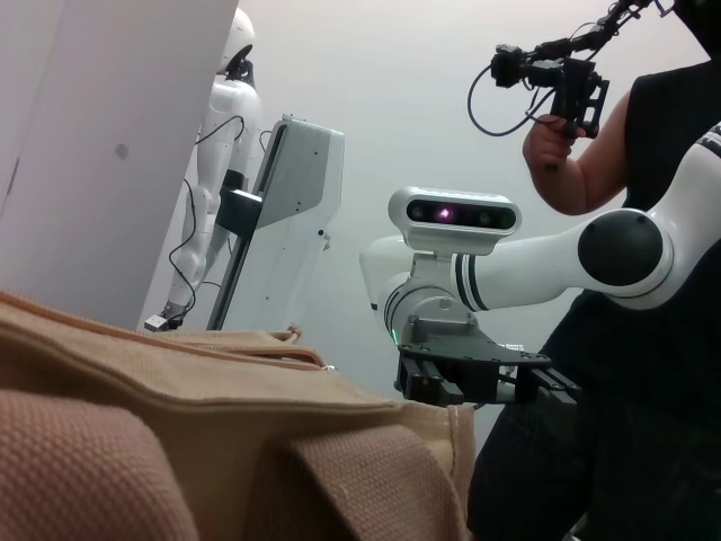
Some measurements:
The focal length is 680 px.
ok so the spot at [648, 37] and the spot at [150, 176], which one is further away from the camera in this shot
the spot at [648, 37]

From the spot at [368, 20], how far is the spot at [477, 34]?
approx. 1.6 feet

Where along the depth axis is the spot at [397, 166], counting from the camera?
approx. 10.3 feet

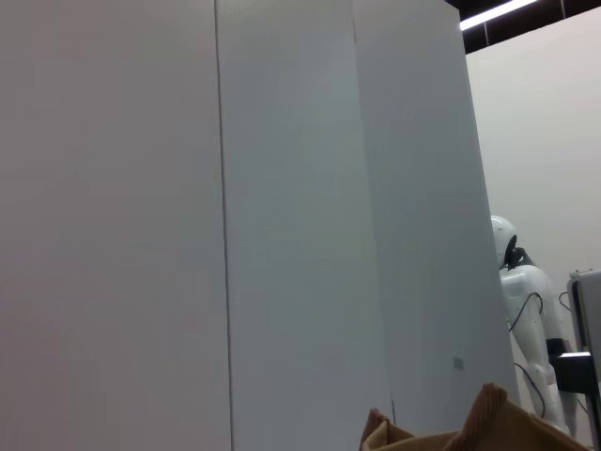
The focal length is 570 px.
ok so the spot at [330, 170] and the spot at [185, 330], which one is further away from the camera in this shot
the spot at [330, 170]

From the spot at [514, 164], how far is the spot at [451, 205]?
approx. 8.1 feet

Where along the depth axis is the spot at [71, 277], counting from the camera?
approx. 1.7 feet

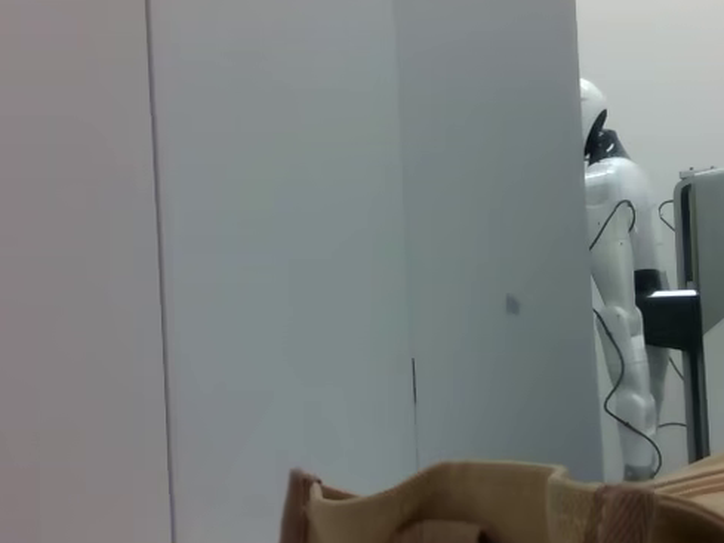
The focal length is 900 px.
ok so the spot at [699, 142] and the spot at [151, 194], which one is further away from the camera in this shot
the spot at [699, 142]

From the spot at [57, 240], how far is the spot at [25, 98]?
approx. 0.3 feet

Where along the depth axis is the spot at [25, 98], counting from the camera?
approx. 1.8 feet

